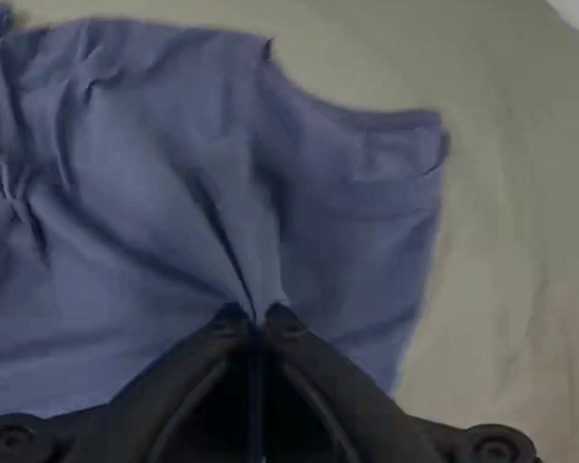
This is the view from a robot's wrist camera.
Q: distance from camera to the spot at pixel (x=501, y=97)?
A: Looking through the camera, the spot at pixel (x=501, y=97) is about 0.312 m away.
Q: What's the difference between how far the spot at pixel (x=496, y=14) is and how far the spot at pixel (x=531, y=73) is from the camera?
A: The spot at pixel (x=496, y=14) is more remote from the camera than the spot at pixel (x=531, y=73) by 0.056 m.
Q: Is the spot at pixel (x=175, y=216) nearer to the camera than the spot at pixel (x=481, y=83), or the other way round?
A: Out of the spot at pixel (x=481, y=83) and the spot at pixel (x=175, y=216), closest to the camera is the spot at pixel (x=175, y=216).
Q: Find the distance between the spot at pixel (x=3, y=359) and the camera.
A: From the viewpoint of this photo, the spot at pixel (x=3, y=359) is 0.145 m away.
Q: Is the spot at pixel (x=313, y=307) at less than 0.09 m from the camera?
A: No
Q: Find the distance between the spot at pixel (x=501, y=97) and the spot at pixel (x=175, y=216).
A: A string stretched from the spot at pixel (x=501, y=97) to the spot at pixel (x=175, y=216) would measure 0.354 m.
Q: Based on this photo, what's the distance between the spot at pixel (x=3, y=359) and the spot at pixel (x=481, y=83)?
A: The distance separating the spot at pixel (x=3, y=359) and the spot at pixel (x=481, y=83) is roughly 0.472 m.
